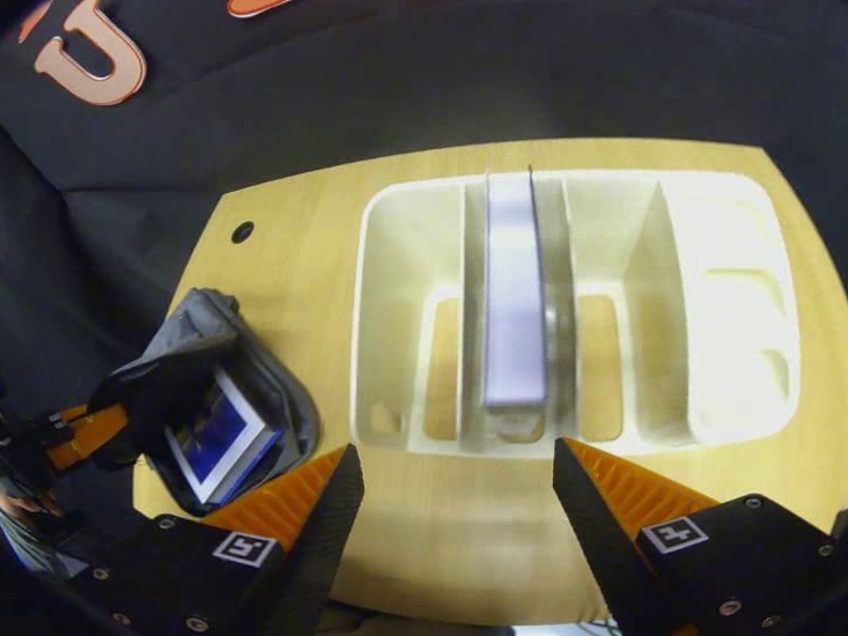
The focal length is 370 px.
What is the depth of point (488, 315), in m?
0.17
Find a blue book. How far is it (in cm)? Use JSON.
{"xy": [219, 438], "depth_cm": 36.1}
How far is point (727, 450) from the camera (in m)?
0.27
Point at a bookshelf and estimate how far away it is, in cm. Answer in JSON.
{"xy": [728, 317], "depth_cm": 20.6}
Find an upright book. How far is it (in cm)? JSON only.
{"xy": [513, 305], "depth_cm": 17.0}
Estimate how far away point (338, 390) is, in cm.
42.7
